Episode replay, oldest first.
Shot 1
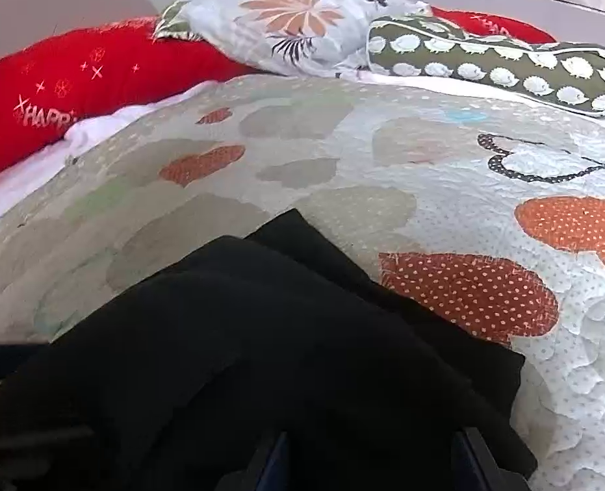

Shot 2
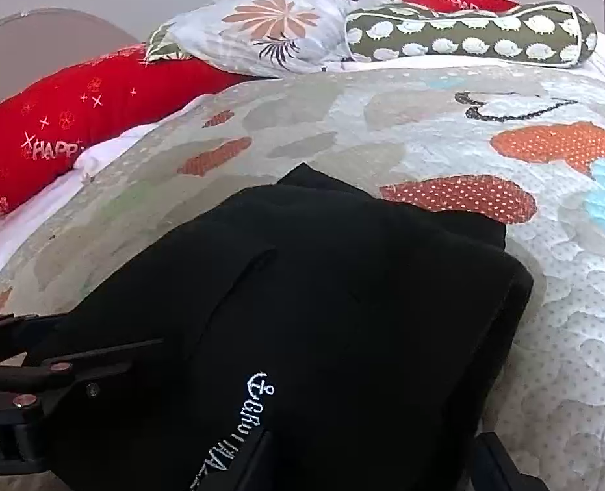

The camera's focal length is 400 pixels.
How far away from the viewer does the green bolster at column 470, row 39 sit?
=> 53.0 cm
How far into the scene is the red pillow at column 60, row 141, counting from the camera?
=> 74.1 cm
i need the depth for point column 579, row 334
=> 13.3 cm
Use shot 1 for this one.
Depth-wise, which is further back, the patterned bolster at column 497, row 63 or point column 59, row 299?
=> The patterned bolster at column 497, row 63
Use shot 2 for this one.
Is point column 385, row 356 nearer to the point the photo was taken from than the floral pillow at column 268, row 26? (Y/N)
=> Y
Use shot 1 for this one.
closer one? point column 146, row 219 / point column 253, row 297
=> Point column 253, row 297
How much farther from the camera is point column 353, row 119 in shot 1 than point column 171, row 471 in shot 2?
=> 30.2 cm
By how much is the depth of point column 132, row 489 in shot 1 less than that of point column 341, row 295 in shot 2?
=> 3.8 cm
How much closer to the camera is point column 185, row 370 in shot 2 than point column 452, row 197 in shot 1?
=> 11.8 cm
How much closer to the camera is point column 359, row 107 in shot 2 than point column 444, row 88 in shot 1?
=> 8.8 cm
